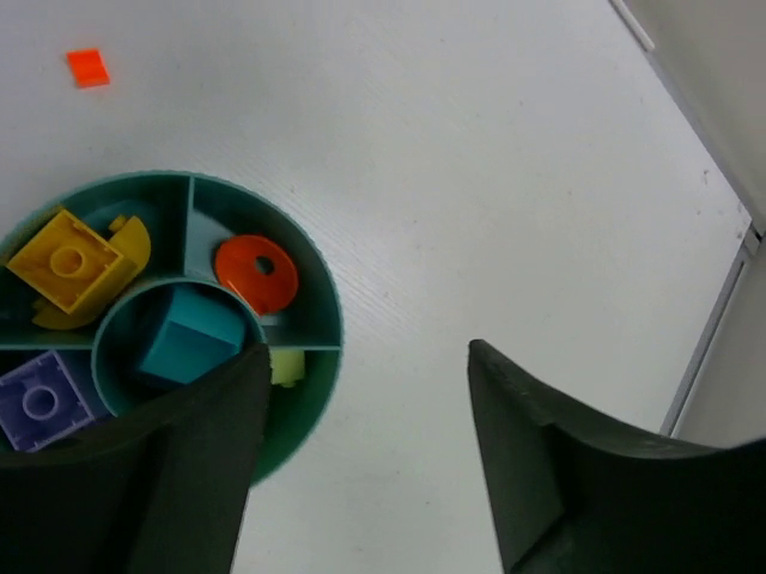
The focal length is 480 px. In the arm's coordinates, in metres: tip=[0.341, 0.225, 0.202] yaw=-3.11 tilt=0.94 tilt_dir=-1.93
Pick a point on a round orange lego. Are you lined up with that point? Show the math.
Round orange lego: pixel (254, 268)
Where the gripper would land if it went straight down: (264, 318)
Offset right in the picture ~ -0.006 m
Offset up in the picture ~ 0.028 m
Picture right, in the arm's axes = (cos(yaw), sin(yaw)) = (cos(-3.11), sin(-3.11)) = (-1.000, -0.032)
Picture up, in the arm's axes = (-sin(yaw), cos(yaw)) = (0.032, -1.000)
Move = offset right * picture right + offset up * picture up = -0.006 * (-1.000, -0.032) + 0.028 * (0.032, -1.000) = (0.007, -0.028) m
Target = tip + move = (0.341, 0.225) + (0.007, -0.028) = (0.348, 0.197) m
Length of the move = sqrt(0.007**2 + (-0.028)**2) = 0.029 m
Lined up (within 0.02 m)? 0.029 >= 0.02, so no
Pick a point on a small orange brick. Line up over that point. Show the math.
Small orange brick: pixel (89, 71)
Where the gripper would land if it went straight down: (264, 318)
Offset right in the picture ~ -0.087 m
Offset up in the picture ~ 0.136 m
Picture right, in the arm's axes = (cos(yaw), sin(yaw)) = (cos(-3.11), sin(-3.11)) = (-1.000, -0.032)
Picture up, in the arm's axes = (-sin(yaw), cos(yaw)) = (0.032, -1.000)
Move = offset right * picture right + offset up * picture up = -0.087 * (-1.000, -0.032) + 0.136 * (0.032, -1.000) = (0.091, -0.133) m
Target = tip + move = (0.341, 0.225) + (0.091, -0.133) = (0.432, 0.092) m
Length of the move = sqrt(0.091**2 + (-0.133)**2) = 0.161 m
Lined up before moving (within 0.02 m)? 0.161 >= 0.02, so no
